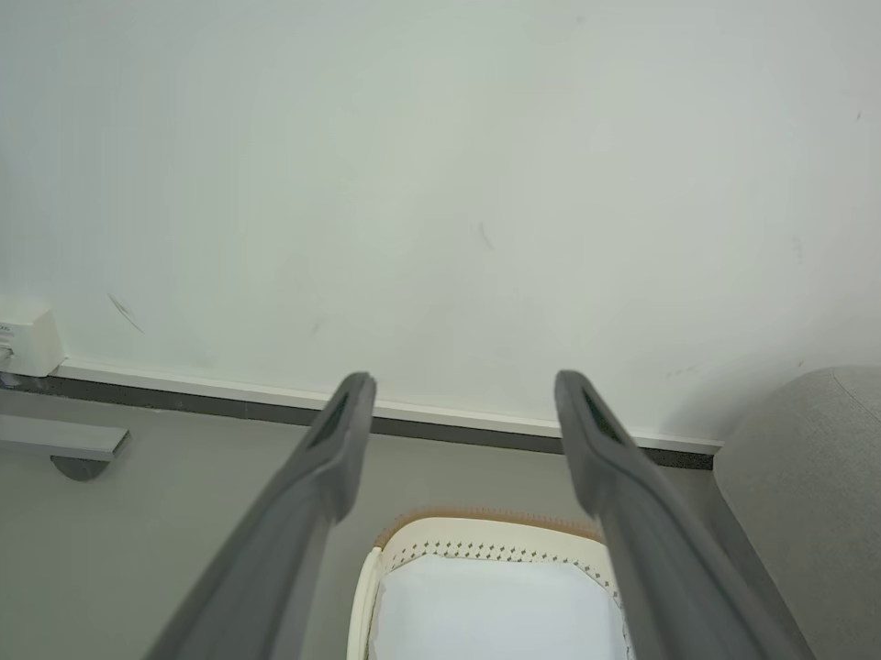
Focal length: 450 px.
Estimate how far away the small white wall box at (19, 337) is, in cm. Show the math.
Real span: about 12.0 cm
Endpoints: (0, 296), (38, 377)
Span in pixels = sqrt((38 - 0)^2 + (377 - 296)^2) = 89 px
Depth = focal length * real span / span in pixels = 450 * 12.0 / 89 = 60.7 cm
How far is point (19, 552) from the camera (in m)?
0.499
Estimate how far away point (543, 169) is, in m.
0.538
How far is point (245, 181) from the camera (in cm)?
53.2
